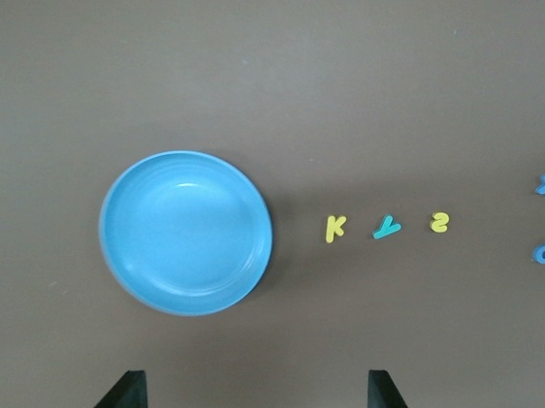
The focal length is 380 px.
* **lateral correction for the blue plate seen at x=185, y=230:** Left
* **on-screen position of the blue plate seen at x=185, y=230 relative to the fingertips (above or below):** Above
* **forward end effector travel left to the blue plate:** 0.292 m
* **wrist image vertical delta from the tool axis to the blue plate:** Up: 0.045 m
